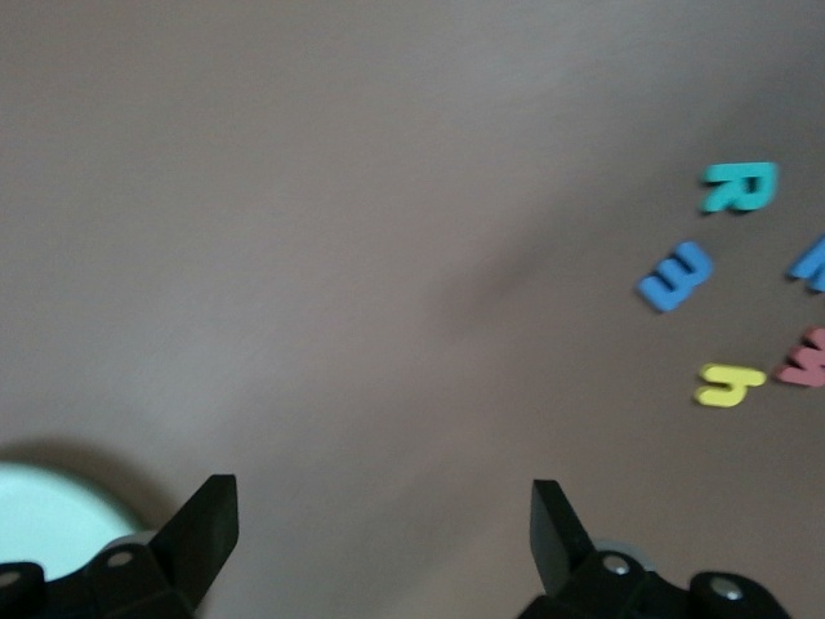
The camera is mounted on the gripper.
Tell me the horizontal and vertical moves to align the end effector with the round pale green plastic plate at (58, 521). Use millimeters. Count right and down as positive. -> [-228, +89]
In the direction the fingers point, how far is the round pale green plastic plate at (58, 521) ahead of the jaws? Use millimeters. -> 157
